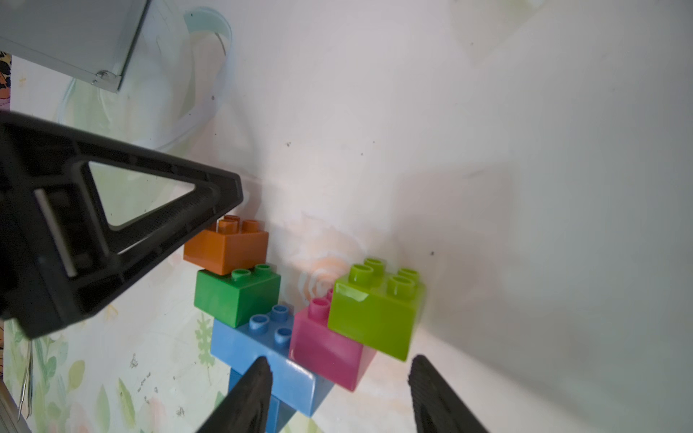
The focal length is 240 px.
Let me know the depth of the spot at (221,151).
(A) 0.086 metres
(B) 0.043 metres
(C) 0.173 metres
C
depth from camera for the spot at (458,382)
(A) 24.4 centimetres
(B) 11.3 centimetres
B
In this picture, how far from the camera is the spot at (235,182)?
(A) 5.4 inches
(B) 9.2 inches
A
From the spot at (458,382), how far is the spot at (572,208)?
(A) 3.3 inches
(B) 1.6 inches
A
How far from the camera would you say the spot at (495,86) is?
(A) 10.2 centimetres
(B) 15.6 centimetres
A
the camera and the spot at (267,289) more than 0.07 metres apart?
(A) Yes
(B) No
A
